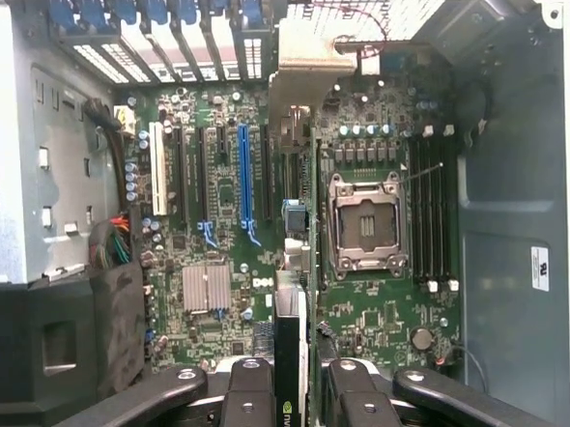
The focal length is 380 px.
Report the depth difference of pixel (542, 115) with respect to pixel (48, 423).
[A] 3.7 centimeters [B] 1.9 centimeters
[A]
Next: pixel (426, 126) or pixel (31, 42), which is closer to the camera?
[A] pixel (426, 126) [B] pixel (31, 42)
[B]
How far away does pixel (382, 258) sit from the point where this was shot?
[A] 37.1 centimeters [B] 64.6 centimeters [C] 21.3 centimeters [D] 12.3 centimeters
[A]
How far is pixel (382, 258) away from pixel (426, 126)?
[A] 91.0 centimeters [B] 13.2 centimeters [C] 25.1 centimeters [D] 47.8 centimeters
[B]
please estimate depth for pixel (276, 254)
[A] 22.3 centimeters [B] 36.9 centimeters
[B]
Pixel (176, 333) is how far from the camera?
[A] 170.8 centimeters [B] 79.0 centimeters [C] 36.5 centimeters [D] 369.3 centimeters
[C]
